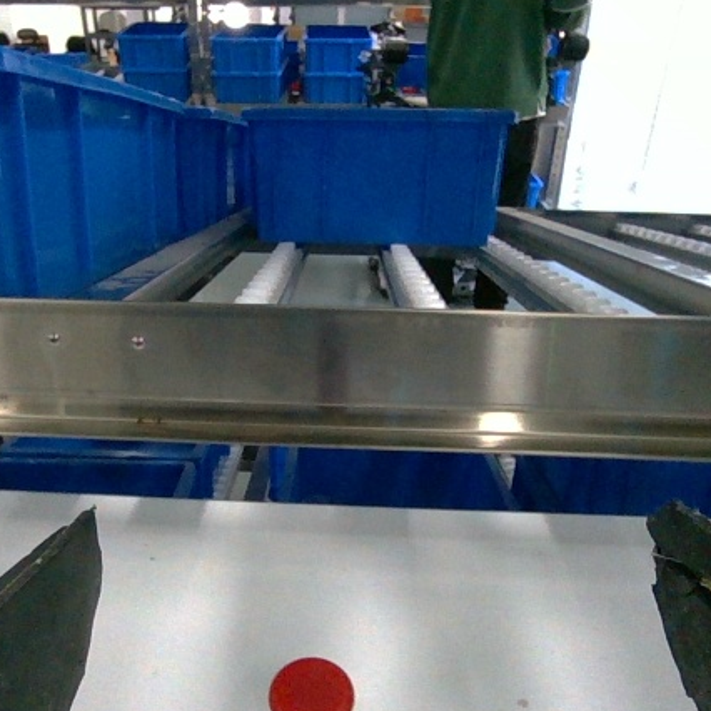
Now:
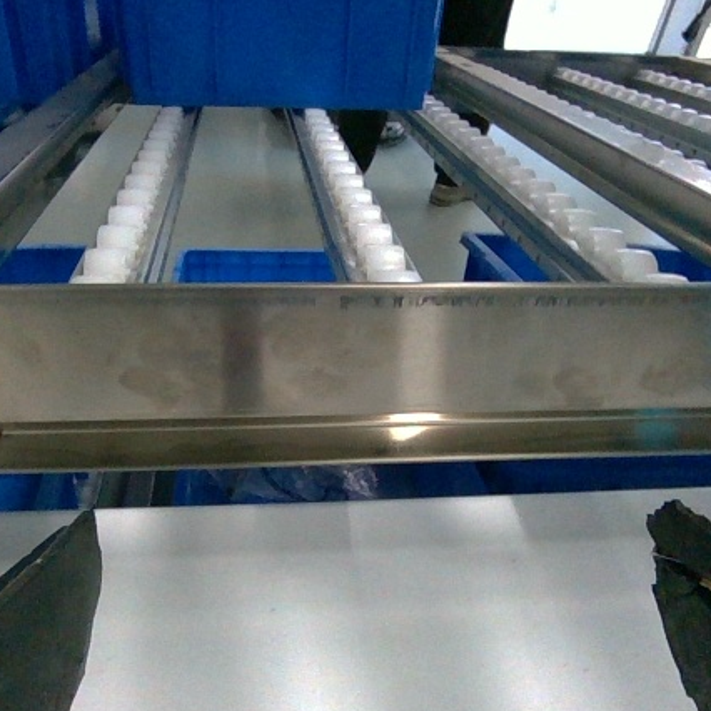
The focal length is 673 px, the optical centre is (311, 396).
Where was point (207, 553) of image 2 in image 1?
[296, 532]
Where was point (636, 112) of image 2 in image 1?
[681, 252]
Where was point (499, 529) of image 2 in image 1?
[531, 533]
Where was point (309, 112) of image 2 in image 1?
[394, 247]
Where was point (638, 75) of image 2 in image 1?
[692, 229]
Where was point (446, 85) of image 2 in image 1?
[514, 236]
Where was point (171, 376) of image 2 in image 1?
[281, 369]
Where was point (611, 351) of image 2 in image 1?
[591, 363]
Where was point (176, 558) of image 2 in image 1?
[272, 534]
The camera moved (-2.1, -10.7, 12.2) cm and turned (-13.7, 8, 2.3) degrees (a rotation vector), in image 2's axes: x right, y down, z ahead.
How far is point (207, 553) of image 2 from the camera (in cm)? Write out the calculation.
Match in image 1: (296, 532)
Lens distortion: small
Corrected for the turn = (296, 532) rotated by (13.7, -8, -2.3) degrees = (204, 372)
Shift in y = 372 - 553 = -181 px
Pixels from centre = 372 - 396 = -24 px
Depth = (focal length × move down - pixels from centre × move ahead) / shift = (673 × (-10.7) - (-24) × 12.2) / (-181) = (-7201.1 - (-292.8)) / (-181) = -6908.3 / (-181) = 38.2 cm
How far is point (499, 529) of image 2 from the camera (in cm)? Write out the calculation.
Match in image 1: (531, 533)
Lens distortion: small
Corrected for the turn = (531, 533) rotated by (13.7, -8, -2.3) degrees = (429, 362)
Shift in y = 362 - 529 = -167 px
Pixels from centre = 362 - 396 = -34 px
Depth = (focal length × move down - pixels from centre × move ahead) / shift = (673 × (-10.7) - (-34) × 12.2) / (-167) = (-7201.1 - (-414.8)) / (-167) = -6786.3 / (-167) = 40.6 cm
